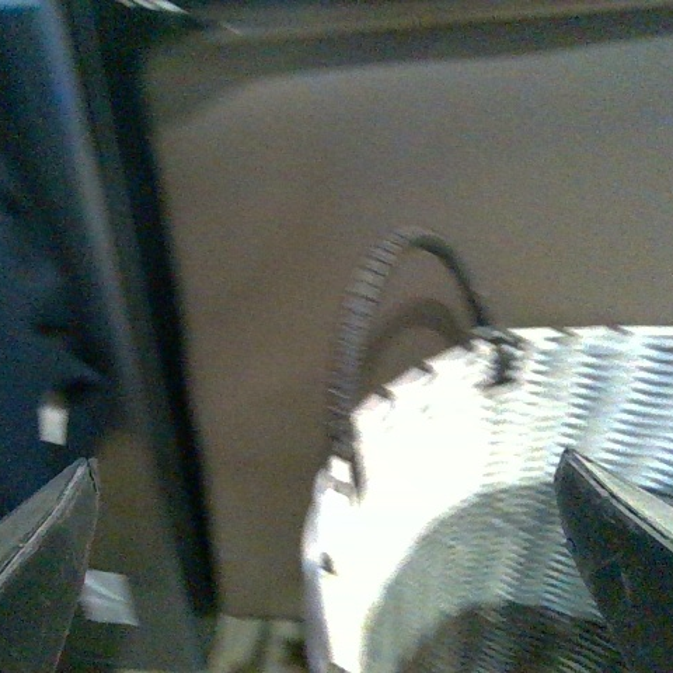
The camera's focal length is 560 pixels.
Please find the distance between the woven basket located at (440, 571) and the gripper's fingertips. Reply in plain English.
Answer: Straight-line range from the fingertips to the woven basket located at (440, 571): 14 in.
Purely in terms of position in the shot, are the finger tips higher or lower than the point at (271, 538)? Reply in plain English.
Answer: The finger tips are higher in the shot.
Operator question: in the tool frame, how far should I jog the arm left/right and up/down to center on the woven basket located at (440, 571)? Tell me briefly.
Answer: You'd move 5 in to the right and 11 in down.
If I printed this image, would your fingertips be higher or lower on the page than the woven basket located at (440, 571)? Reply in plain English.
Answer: In the image, the fingertips appear higher than the woven basket located at (440, 571).
